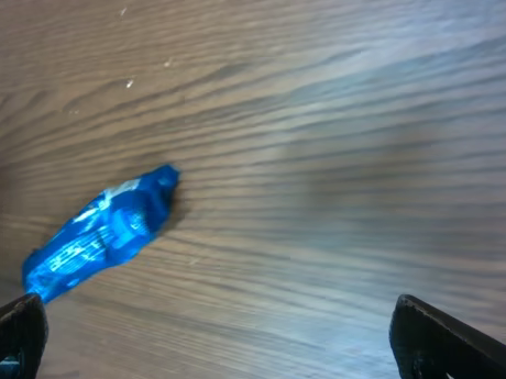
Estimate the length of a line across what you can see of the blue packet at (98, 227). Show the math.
True span ≈ 5.2 cm
Edge pixels: (83, 209), (127, 261)
Span in pixels = √((127 − 83)² + (261 − 209)²) = 68 px
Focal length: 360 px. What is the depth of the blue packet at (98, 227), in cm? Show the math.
Distance = focal length × true span ÷ span in pixels = 360 × 5.2 ÷ 68 = 27.5 cm
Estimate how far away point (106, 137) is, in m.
0.292
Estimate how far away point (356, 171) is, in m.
0.214
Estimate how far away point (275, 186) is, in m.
0.237
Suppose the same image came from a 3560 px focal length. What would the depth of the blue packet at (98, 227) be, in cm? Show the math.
Distance = focal length × true span ÷ span in pixels = 3560 × 5.2 ÷ 68 = 272.2 cm
